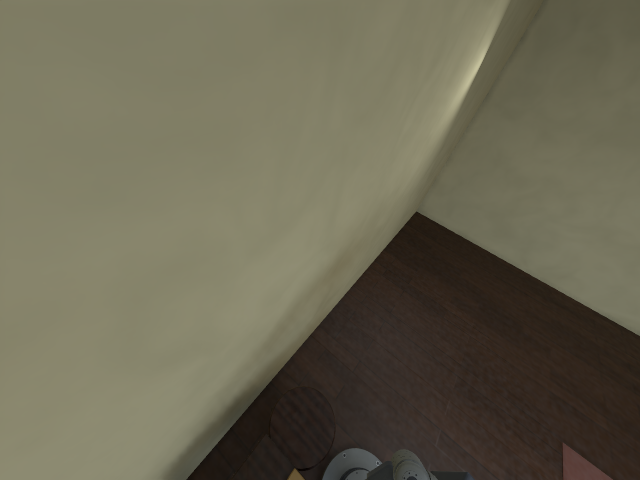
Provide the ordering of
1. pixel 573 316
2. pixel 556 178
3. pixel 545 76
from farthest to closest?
pixel 573 316 → pixel 556 178 → pixel 545 76

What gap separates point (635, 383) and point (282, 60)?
4444mm

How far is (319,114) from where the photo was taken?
53.5 centimetres

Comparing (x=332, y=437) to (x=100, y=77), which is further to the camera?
(x=332, y=437)

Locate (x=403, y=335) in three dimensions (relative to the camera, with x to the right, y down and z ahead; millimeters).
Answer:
(859, 983, 2467)

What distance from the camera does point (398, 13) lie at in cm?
55.8

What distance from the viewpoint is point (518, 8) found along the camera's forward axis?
1548 mm

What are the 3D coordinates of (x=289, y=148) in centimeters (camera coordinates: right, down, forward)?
(-6.6, -19.8, 51.9)

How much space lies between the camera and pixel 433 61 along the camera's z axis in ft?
2.94

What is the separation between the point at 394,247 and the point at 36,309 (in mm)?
3341

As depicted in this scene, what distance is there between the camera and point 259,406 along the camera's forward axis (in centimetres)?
185.7

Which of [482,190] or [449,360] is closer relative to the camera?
[449,360]

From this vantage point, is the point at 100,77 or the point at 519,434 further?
the point at 519,434

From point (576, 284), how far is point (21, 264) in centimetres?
473.9

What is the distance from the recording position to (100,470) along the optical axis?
64.2 cm

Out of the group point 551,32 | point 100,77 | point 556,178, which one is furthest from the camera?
point 556,178

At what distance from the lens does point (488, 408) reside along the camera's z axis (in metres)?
2.13

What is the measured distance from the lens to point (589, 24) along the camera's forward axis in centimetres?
212.7

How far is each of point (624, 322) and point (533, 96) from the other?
307.1 centimetres

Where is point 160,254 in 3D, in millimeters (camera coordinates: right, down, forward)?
(-270, 25, 406)

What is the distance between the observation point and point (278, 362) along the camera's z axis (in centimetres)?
180.1

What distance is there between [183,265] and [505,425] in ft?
9.53

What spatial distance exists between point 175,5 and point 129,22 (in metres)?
0.05
